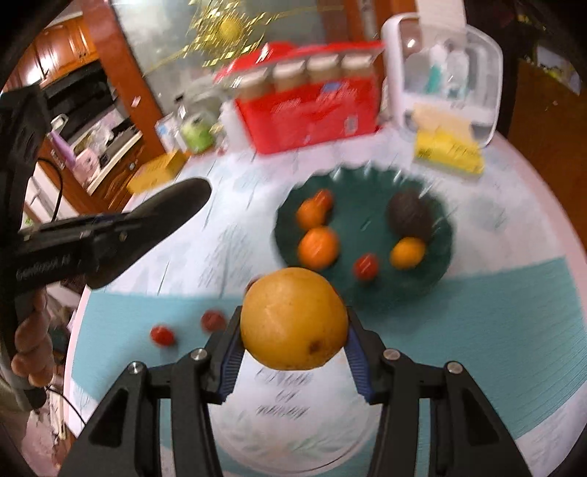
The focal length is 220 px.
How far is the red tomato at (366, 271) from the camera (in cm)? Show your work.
Physical span ~ 3.0 cm
Endpoints: (366, 254), (366, 281)
Span in pixels = 281 - 254 = 27 px
Distance from the camera = focal length * physical span / span in pixels = 220 * 3.0 / 27 = 24.4 cm
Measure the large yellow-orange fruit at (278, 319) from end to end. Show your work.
Physical span ~ 4.8 cm
Endpoints: (240, 319), (347, 319)
Span in pixels = 347 - 240 = 107 px
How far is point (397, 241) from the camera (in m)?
0.261
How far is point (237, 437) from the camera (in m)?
0.175
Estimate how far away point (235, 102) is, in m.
0.348
